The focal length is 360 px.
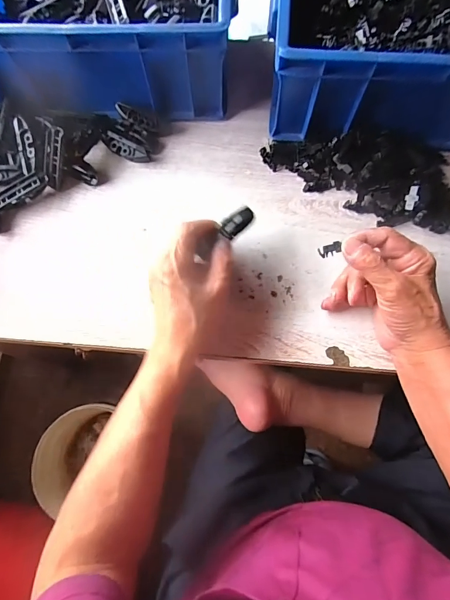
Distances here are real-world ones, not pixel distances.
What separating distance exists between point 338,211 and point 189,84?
235 mm

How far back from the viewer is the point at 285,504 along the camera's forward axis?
417mm

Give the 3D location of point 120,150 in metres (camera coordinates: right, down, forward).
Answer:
(-0.132, -0.189, 0.462)

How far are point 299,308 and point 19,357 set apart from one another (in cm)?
103.3

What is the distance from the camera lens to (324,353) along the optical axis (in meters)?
0.395

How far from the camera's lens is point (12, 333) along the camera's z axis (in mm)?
405

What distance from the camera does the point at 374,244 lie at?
1.125 ft

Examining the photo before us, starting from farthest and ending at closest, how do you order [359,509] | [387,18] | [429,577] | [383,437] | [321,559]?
1. [383,437]
2. [387,18]
3. [359,509]
4. [321,559]
5. [429,577]

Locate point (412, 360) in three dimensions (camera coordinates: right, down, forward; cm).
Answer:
(17.4, 5.6, 33.6)

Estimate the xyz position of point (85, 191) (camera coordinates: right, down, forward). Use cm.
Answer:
(-17.5, -13.7, 45.7)

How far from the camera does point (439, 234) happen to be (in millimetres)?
434

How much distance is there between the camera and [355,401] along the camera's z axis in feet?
1.816

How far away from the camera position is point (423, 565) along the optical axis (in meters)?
0.304

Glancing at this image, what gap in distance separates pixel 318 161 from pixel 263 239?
0.411 feet

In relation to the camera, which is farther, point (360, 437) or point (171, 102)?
point (360, 437)

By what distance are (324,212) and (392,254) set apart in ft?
0.422

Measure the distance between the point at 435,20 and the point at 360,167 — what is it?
178mm

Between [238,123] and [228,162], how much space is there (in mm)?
66

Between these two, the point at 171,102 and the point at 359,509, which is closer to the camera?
the point at 359,509

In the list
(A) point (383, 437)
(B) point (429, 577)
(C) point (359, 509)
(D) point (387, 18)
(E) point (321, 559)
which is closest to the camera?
(B) point (429, 577)

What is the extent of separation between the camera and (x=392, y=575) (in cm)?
28.3

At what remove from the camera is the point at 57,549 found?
30.5 centimetres
